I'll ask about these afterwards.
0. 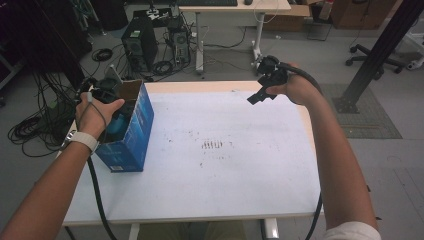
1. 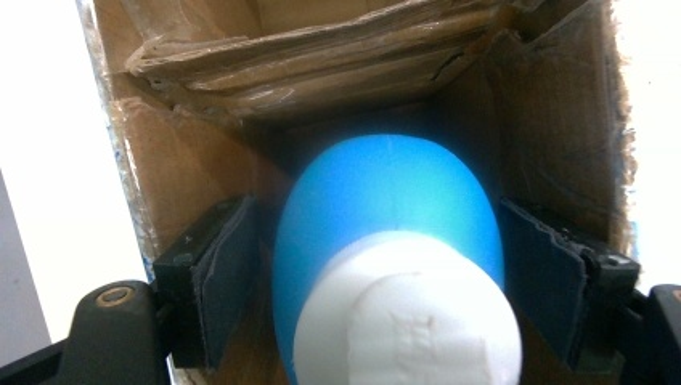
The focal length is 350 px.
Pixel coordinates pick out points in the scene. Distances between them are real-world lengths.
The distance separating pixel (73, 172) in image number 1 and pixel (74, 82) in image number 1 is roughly 66 mm.
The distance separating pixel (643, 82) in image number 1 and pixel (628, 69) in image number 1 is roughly 222 mm.
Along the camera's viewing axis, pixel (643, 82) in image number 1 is 229 mm out.
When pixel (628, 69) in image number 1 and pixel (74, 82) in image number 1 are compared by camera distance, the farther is pixel (74, 82) in image number 1.
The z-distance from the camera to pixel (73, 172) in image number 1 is 259 mm.
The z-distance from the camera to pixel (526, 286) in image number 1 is 80 mm.
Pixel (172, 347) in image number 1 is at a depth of 65 mm.
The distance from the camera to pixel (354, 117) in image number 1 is 213 mm.
